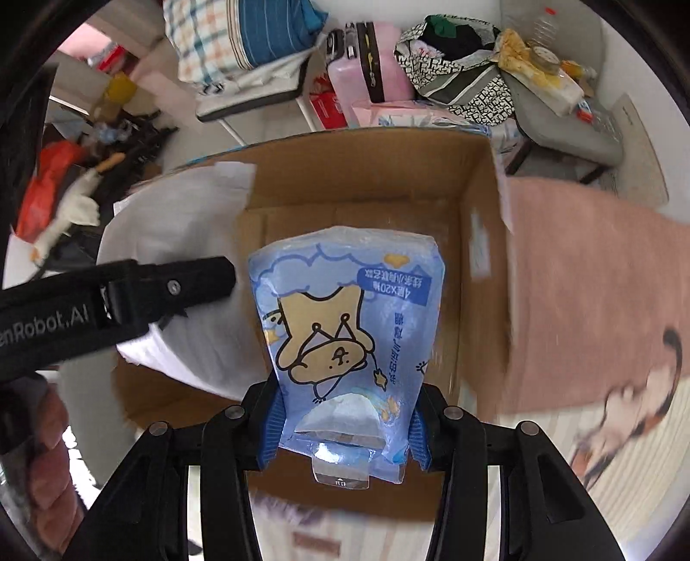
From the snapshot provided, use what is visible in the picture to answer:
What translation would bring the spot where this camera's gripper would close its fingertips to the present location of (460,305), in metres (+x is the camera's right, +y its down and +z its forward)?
(0.100, -0.025, 0.082)

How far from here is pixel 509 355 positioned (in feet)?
0.36

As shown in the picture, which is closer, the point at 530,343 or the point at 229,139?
the point at 530,343

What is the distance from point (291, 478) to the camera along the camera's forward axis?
20.1 cm

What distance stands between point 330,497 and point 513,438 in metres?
0.19

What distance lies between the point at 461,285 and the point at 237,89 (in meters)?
0.83

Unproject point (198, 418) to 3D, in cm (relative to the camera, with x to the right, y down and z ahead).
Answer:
(-17.6, 15.3, 26.2)

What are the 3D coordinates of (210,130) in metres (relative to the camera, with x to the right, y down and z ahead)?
(-0.776, -0.945, 1.204)

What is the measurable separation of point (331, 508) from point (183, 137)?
189.1cm

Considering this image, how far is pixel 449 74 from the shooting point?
0.49m

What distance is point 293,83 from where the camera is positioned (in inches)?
23.26

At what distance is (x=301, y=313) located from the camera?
0.08 metres

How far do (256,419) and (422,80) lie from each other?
30.02 inches

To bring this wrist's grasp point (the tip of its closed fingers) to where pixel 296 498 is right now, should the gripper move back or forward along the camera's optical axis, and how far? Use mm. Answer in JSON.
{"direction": "forward", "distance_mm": 47}

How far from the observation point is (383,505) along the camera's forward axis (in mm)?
170

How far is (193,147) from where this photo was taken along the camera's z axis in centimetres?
122.6

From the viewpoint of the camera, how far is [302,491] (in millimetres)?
186

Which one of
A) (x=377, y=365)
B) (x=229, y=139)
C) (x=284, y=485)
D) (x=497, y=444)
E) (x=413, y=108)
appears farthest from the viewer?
(x=229, y=139)

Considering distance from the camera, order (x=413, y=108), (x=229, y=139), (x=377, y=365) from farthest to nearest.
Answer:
(x=229, y=139) > (x=413, y=108) > (x=377, y=365)

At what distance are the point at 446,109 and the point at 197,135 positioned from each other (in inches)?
56.21

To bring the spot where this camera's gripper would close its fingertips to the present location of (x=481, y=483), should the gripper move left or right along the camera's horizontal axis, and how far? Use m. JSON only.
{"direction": "right", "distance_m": 0.032}

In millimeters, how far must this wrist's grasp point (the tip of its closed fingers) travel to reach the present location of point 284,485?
160

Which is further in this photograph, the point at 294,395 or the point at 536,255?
the point at 536,255

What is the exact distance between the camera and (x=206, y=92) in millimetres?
622

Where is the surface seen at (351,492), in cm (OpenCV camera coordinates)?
(0.8, 17.7, 18.7)

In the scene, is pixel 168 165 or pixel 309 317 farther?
pixel 168 165
